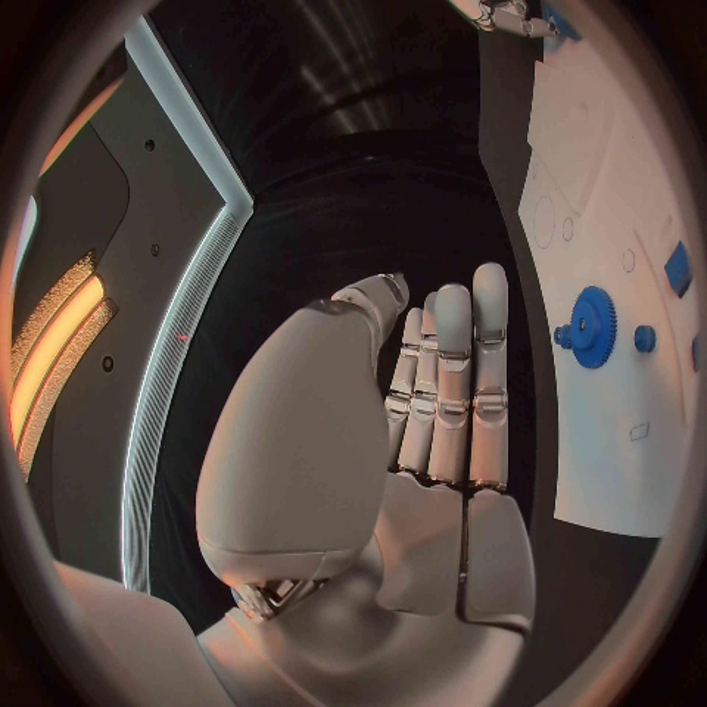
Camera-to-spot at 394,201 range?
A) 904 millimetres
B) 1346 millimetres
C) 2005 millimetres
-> A
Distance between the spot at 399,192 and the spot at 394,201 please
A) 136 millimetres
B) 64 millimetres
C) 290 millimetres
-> B
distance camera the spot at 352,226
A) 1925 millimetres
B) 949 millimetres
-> B
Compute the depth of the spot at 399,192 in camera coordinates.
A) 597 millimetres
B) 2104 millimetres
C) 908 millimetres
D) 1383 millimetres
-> C
